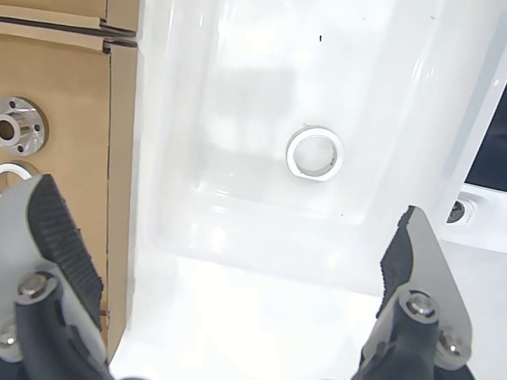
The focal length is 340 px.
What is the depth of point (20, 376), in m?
0.075
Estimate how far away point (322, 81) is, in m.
0.280
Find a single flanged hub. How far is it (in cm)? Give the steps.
Pixel: (19, 130)
Opposite edges: (3, 148), (34, 104)
Apparent span = √((34 − 3)² + (148 − 104)²) = 54 px
Physical span ≈ 4.9 cm
Distance = focal length × physical span ÷ apparent span = 340 × 4.9 ÷ 54 = 30.9 cm
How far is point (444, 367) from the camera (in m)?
0.077
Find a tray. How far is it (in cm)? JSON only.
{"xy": [494, 26], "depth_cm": 25.6}
